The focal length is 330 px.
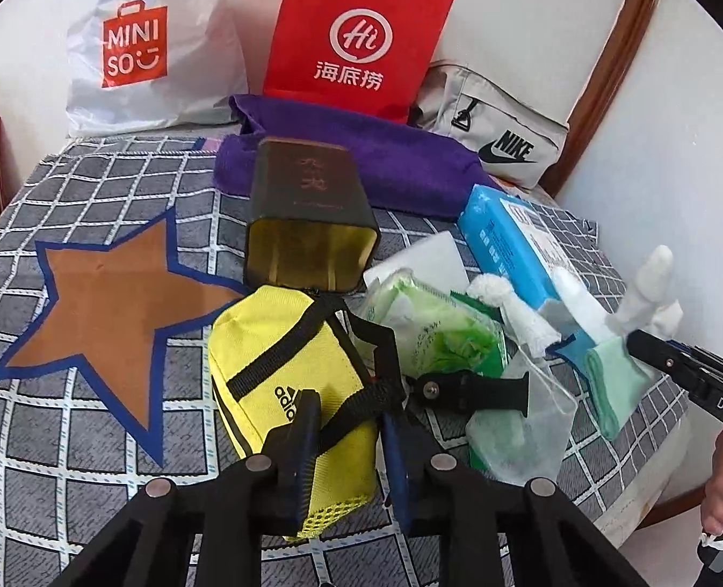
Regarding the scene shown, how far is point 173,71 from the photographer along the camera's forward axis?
25.9cm

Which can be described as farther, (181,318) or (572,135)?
(572,135)

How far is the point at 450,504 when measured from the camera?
5.9cm

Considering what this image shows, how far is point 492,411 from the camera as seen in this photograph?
0.640 ft

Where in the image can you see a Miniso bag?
(150,45)

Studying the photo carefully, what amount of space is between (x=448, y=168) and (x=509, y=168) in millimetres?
173

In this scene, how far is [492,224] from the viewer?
29.8cm

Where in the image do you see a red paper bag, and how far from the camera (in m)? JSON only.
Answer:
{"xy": [354, 35], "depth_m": 0.347}

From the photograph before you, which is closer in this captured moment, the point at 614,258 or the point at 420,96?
the point at 420,96

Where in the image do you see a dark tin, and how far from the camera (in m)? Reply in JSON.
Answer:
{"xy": [306, 212], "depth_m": 0.183}

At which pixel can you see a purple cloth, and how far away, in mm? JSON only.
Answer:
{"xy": [387, 158], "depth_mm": 415}

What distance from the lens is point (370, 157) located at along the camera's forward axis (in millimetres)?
402

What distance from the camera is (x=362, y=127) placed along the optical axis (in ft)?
1.448

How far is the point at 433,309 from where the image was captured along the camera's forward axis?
0.167 m

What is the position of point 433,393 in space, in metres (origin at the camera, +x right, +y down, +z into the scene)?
(0.043, 0.058, 0.186)

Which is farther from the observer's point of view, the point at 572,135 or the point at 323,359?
the point at 572,135

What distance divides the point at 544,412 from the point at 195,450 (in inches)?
9.47

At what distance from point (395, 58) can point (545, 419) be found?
0.475m

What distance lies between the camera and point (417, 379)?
0.190 m

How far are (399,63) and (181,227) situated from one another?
0.382 meters

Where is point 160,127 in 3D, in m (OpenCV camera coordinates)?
(-0.246, -0.212, 0.317)
